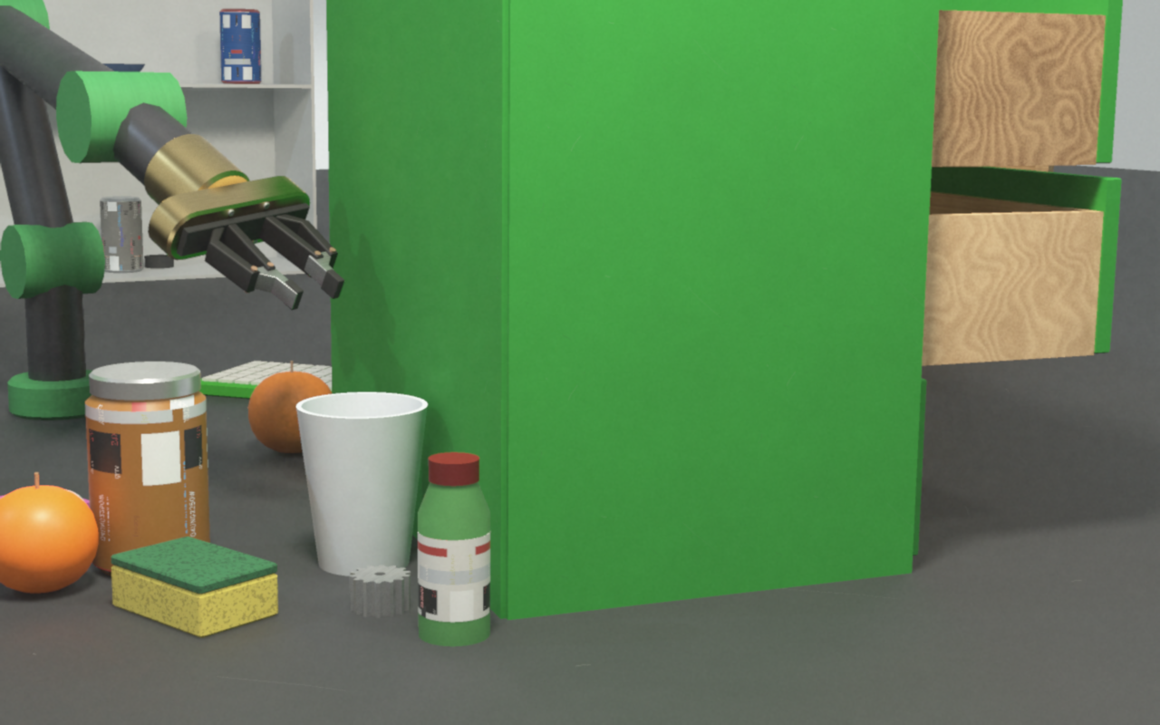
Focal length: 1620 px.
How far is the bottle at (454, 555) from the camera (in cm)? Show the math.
Real span: about 11.3 cm
Edges: (454, 452), (454, 645)
Apparent span = 645 - 452 = 193 px
Distance from the camera = focal length * real span / apparent span = 1620 * 11.3 / 193 = 94.8 cm
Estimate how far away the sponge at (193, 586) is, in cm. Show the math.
Real span: about 10.9 cm
Edges: (111, 561), (277, 612)
Apparent span = sqrt((277 - 111)^2 + (612 - 561)^2) = 174 px
Distance from the camera = focal length * real span / apparent span = 1620 * 10.9 / 174 = 101.5 cm
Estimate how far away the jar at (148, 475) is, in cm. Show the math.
Real span: about 12.1 cm
Edges: (143, 361), (151, 543)
Apparent span = sqrt((151 - 143)^2 + (543 - 361)^2) = 182 px
Distance from the camera = focal length * real span / apparent span = 1620 * 12.1 / 182 = 107.7 cm
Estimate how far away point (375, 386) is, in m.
1.260
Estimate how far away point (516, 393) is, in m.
0.974
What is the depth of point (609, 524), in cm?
101.2
